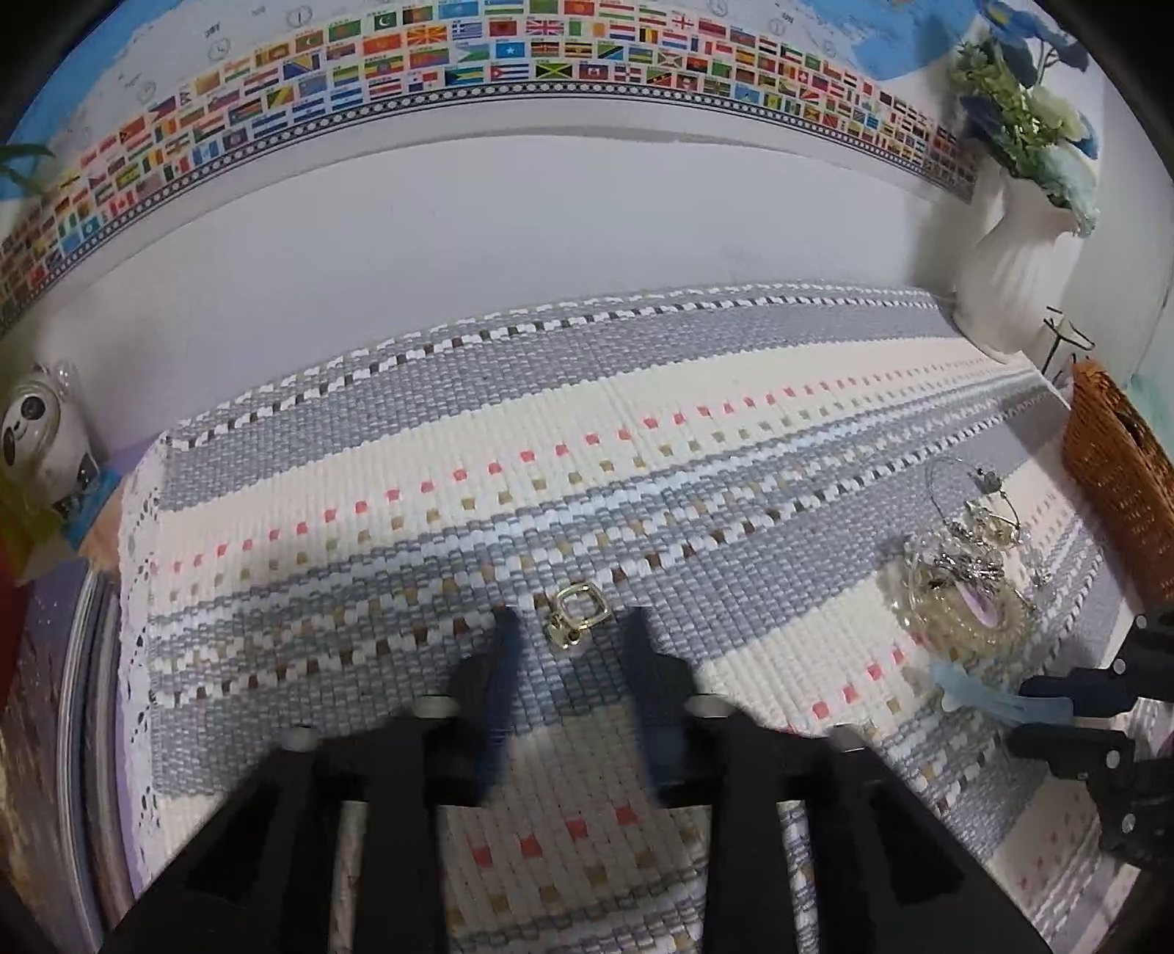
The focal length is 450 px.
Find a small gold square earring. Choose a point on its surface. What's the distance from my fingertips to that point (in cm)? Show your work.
Where the fingertips would meet: at (577, 619), depth ≈ 13.1 cm
Small gold square earring: at (571, 615), depth ≈ 13.3 cm
Forward = object depth − fingertip depth = 13.3 − 13.1 = 0.2 cm
Right of the fingertips ≈ -0.2 cm
Down from the fingertips ≈ 0.0 cm
Distance = √(forward² + right² + down²) = √(0.2² + (-0.2)² + 0.0²) = 0.3 cm
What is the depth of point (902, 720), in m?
0.105
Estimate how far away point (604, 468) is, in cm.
16.6
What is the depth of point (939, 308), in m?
0.291
